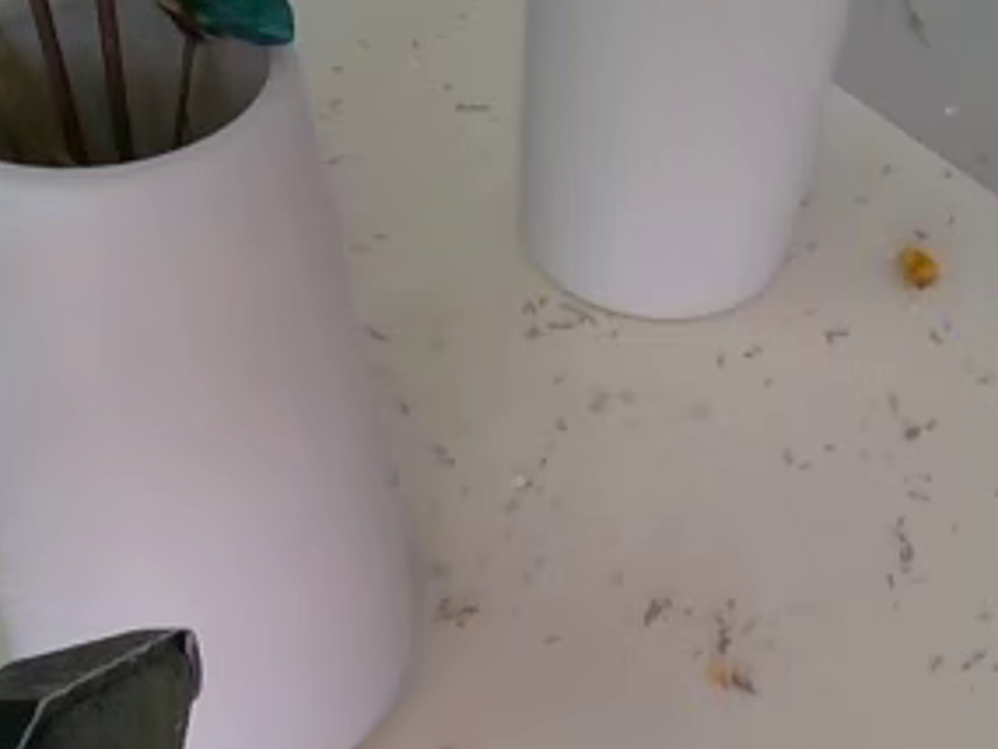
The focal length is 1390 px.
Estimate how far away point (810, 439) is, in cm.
36.1
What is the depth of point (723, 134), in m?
0.339
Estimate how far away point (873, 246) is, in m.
0.411
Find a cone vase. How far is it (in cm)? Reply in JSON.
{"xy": [159, 425], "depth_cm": 21.2}
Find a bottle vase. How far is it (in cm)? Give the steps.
Position in the image: (674, 26)
Edges: (526, 6), (848, 15)
Size in pixels = √((848 − 526)² + (15 − 6)²) = 322 px
Physical size ≈ 7.8 cm
Distance from the camera = focal length × physical size / size in pixels = 1390 × 7.8 / 322 = 33.7 cm
